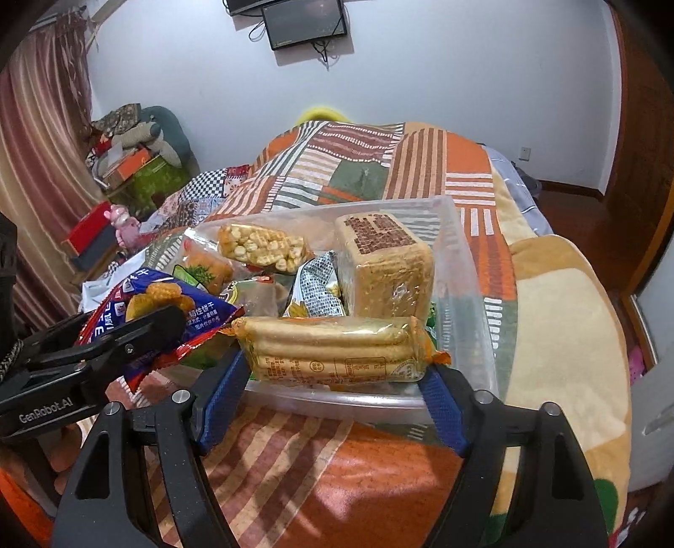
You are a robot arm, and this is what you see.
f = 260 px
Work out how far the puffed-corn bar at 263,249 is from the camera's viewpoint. Its depth is about 20.2 cm.
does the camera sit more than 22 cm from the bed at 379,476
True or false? false
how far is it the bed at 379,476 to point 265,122 They're about 161.7 cm apart.
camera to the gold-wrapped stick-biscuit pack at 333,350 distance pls I'd say 10.0 cm.
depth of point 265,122 129.1 cm from the camera.
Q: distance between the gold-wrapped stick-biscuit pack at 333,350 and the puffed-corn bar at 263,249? ~12.7 cm
